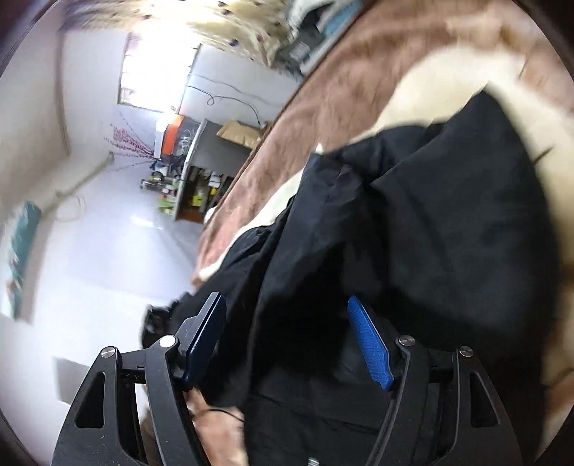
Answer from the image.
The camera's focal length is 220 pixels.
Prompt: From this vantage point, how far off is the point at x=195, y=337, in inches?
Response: It's 3.1 inches away.

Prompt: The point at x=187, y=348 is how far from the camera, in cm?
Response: It's about 7.1 centimetres away.

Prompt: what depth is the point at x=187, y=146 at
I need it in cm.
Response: Looks like 135.5 centimetres.

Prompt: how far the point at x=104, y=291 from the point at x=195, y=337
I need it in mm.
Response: Roughly 1709 millimetres in a straight line.

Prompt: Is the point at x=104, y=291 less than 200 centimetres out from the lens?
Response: Yes

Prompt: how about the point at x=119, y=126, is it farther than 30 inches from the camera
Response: Yes

